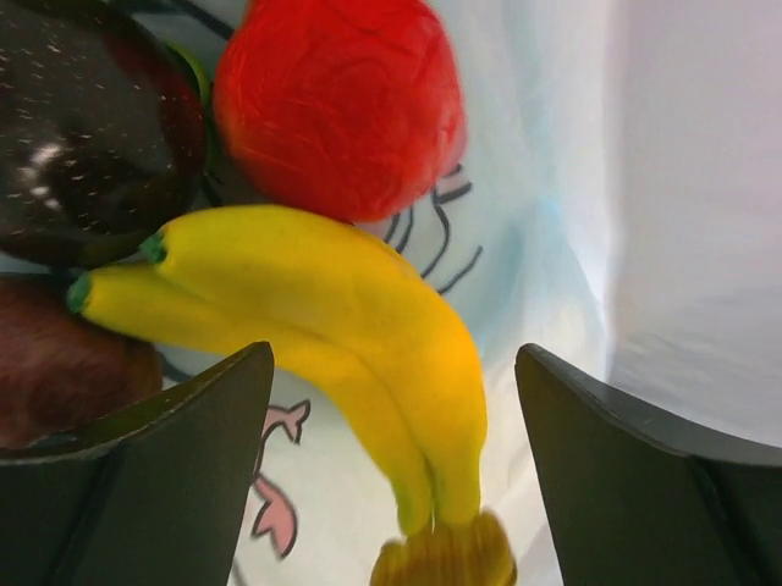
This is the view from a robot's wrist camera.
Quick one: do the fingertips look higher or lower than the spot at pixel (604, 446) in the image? higher
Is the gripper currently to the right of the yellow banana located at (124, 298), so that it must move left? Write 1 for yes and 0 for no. 1
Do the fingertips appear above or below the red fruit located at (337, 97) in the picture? below
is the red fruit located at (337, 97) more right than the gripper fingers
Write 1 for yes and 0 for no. 0
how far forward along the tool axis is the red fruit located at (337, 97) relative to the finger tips ~39 millimetres
